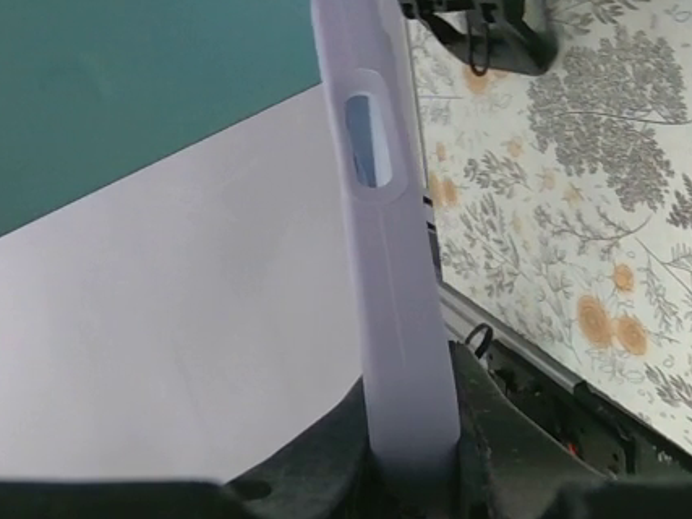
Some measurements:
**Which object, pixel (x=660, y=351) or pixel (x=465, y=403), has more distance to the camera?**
Pixel (x=660, y=351)

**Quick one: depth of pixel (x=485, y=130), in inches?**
22.0 inches

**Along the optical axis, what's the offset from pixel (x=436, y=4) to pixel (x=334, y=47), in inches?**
-13.7 inches

